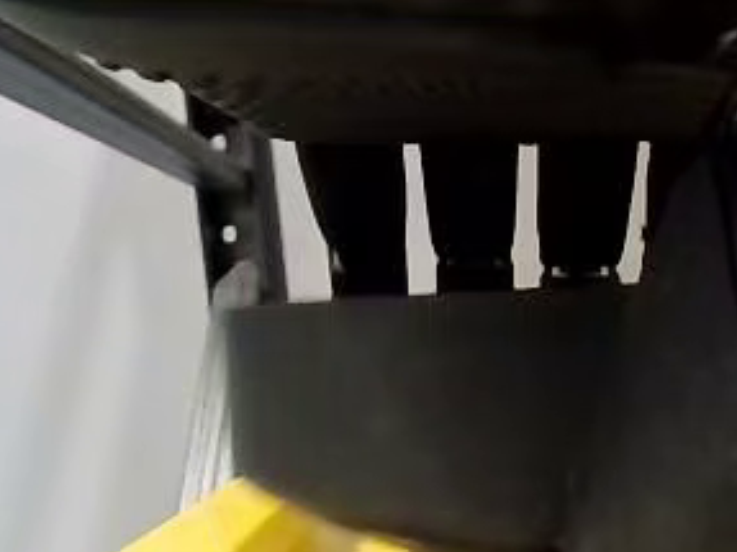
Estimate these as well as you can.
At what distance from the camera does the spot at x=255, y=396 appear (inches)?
Roughly 4.3 in.
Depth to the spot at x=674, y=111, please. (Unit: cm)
Its depth is about 7.0 cm.
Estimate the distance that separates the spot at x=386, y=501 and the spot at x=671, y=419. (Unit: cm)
Estimated: 4.5 cm.
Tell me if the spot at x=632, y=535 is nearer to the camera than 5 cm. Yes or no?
No.
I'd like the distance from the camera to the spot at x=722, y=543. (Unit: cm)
I'd estimate 6.4 cm.
